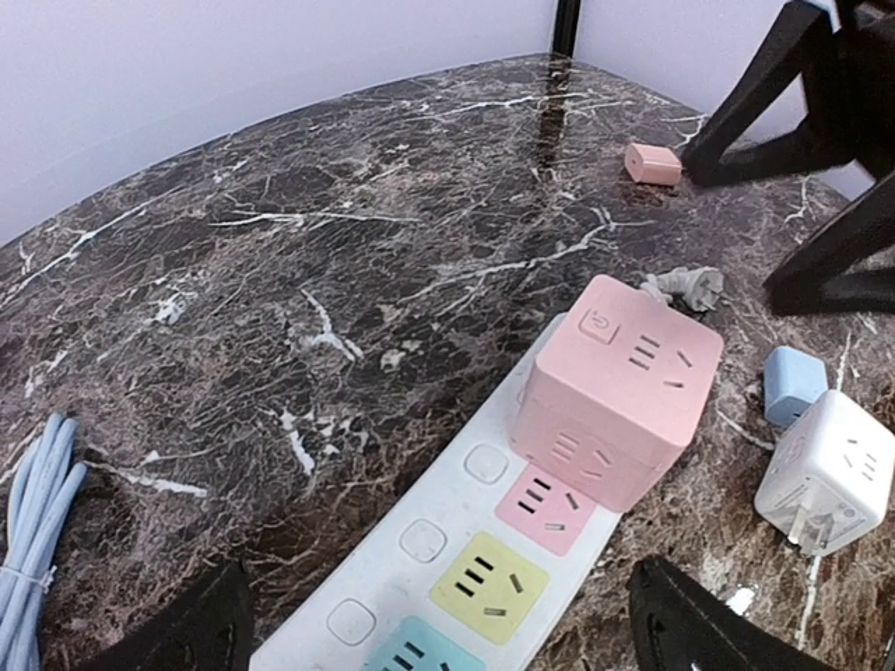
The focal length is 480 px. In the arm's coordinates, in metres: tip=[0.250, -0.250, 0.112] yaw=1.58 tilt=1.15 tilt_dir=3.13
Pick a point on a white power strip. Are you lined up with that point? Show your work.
White power strip: pixel (449, 587)
Spot straight below the gripper: (437, 632)
Offset right in the picture ≈ 0.004 m
Offset up in the picture ≈ 0.017 m
Picture right, in the arm's axes = (cos(yaw), sin(yaw)) = (cos(1.58), sin(1.58)) = (-0.009, 1.000)
Picture up, in the arm's axes = (-sin(yaw), cos(yaw)) = (-1.000, -0.009)
Move = offset right · picture right + offset up · picture up = 0.004 · (-0.009, 1.000) + 0.017 · (-1.000, -0.009) = (-0.017, 0.004) m
New position = tip + move = (0.250, -0.250) + (-0.017, 0.004) = (0.233, -0.246) m
Length of the move = √((-0.017)² + 0.004²) = 0.017 m
Lined up (within 0.02 m)? 0.017 < 0.02, so yes
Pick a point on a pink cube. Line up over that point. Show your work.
Pink cube: pixel (620, 383)
Spot straight below the gripper: (437, 632)
Offset right in the picture ≈ 0.059 m
Offset up in the picture ≈ 0.066 m
Picture right, in the arm's axes = (cos(yaw), sin(yaw)) = (cos(1.58), sin(1.58)) = (-0.009, 1.000)
Picture up, in the arm's axes = (-sin(yaw), cos(yaw)) = (-1.000, -0.009)
Move = offset right · picture right + offset up · picture up = 0.059 · (-0.009, 1.000) + 0.066 · (-1.000, -0.009) = (-0.067, 0.058) m
New position = tip + move = (0.250, -0.250) + (-0.067, 0.058) = (0.183, -0.192) m
Length of the move = √((-0.067)² + 0.058²) = 0.089 m
Lined up already (within 0.02 m)? 0.089 ≥ 0.02, so no
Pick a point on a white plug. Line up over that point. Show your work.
White plug: pixel (825, 488)
Spot straight below the gripper: (437, 632)
Offset right in the picture ≈ 0.174 m
Offset up in the picture ≈ 0.032 m
Picture right, in the arm's axes = (cos(yaw), sin(yaw)) = (cos(1.58), sin(1.58)) = (-0.009, 1.000)
Picture up, in the arm's axes = (-sin(yaw), cos(yaw)) = (-1.000, -0.009)
Move = offset right · picture right + offset up · picture up = 0.174 · (-0.009, 1.000) + 0.032 · (-1.000, -0.009) = (-0.034, 0.174) m
New position = tip + move = (0.250, -0.250) + (-0.034, 0.174) = (0.216, -0.076) m
Length of the move = √((-0.034)² + 0.174²) = 0.177 m
Lined up already (within 0.02 m)? 0.177 ≥ 0.02, so no
